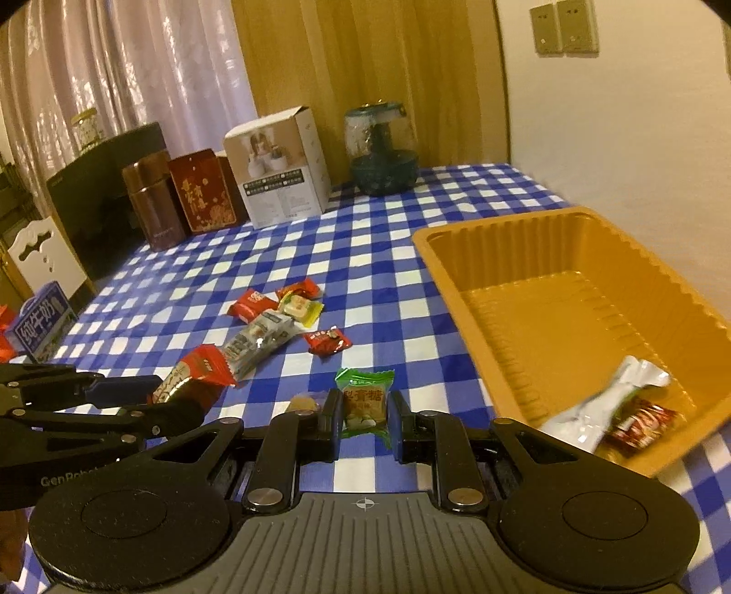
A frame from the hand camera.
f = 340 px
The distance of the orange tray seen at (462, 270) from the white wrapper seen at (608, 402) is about 191 millimetres.
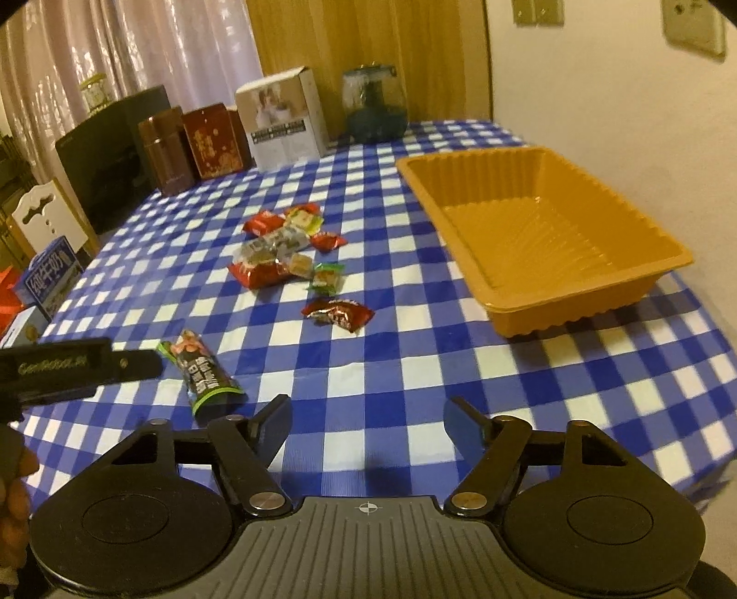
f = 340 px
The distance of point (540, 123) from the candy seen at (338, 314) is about 527 millimetres.
